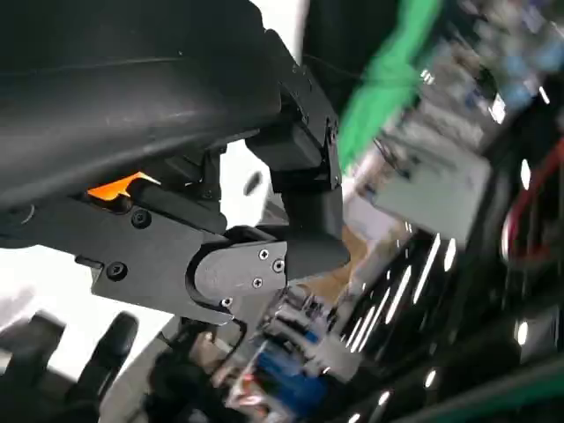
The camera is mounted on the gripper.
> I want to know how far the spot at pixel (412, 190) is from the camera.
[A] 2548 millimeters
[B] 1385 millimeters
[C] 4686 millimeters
B
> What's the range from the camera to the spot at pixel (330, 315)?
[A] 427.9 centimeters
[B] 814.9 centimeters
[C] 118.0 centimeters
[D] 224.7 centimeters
A
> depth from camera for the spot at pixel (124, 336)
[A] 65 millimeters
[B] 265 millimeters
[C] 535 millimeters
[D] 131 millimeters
B
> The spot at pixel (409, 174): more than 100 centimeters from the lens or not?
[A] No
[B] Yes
B
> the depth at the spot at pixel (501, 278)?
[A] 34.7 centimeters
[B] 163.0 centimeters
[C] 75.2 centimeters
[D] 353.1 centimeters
D
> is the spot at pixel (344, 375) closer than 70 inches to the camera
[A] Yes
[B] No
B
